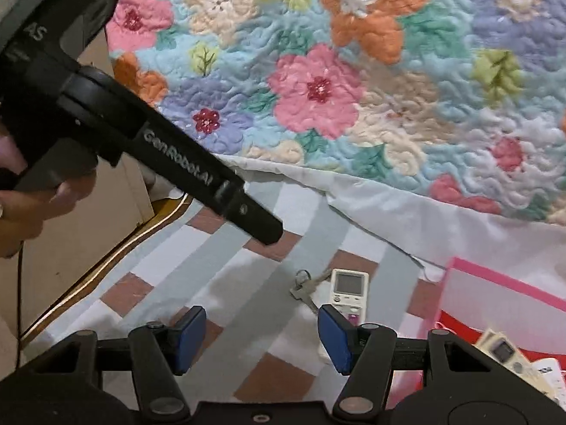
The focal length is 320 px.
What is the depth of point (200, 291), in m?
0.451
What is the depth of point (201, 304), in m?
0.432
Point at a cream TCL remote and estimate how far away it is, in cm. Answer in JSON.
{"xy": [349, 284], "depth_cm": 41.6}
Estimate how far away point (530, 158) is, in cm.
25.1
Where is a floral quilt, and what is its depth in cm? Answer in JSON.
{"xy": [440, 70], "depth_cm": 28.2}
